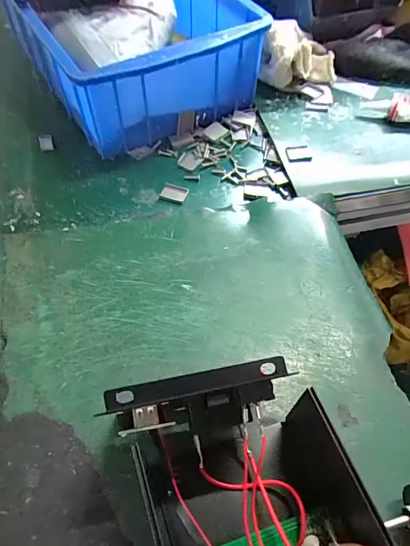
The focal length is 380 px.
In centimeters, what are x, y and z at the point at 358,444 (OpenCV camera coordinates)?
(10.0, 11.3, 23.2)

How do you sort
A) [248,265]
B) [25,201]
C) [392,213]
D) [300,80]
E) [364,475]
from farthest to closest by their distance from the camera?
1. [300,80]
2. [392,213]
3. [25,201]
4. [248,265]
5. [364,475]

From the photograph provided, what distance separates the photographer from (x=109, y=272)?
1.032 ft

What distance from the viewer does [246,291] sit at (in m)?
0.307

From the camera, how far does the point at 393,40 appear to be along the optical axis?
506 mm

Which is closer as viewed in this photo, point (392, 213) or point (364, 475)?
point (364, 475)

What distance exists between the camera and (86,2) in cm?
41.1

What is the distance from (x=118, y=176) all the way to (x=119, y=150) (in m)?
0.029

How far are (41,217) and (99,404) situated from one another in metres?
0.187

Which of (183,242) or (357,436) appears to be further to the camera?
(183,242)

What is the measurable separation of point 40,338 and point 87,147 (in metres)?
0.217

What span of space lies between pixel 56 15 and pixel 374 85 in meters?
0.342

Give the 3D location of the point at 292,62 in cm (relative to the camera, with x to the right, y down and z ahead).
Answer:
(9.2, -21.4, 44.5)

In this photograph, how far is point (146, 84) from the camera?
1.191 ft

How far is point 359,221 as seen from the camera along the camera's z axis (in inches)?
16.18

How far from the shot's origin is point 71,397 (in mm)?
248

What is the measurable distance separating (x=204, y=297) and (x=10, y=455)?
0.174 m

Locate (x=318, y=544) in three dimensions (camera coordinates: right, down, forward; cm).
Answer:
(6.2, 14.8, 18.3)

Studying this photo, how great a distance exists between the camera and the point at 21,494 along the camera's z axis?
0.208 metres

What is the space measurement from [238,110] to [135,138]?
12.1 centimetres

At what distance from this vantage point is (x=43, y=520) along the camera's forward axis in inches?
7.88

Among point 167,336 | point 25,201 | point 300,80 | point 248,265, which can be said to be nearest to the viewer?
point 167,336
